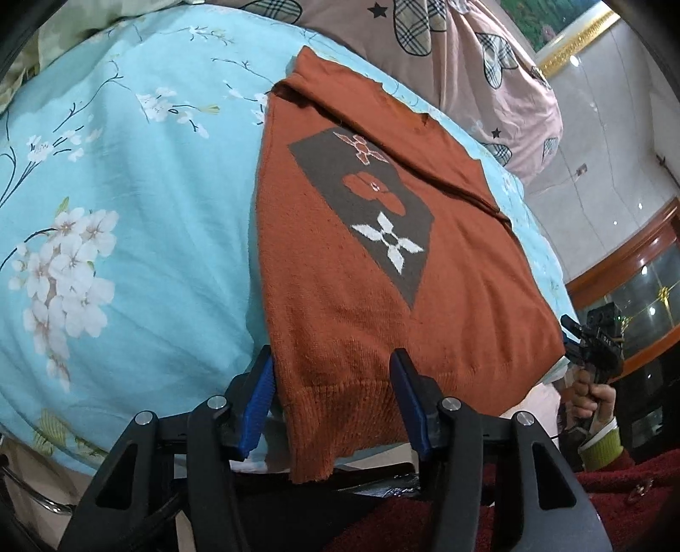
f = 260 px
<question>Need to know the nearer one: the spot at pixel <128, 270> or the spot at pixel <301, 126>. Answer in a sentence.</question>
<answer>The spot at pixel <128, 270> is nearer the lens.</answer>
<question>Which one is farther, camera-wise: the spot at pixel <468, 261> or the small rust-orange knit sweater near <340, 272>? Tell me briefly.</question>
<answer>the spot at pixel <468, 261></answer>
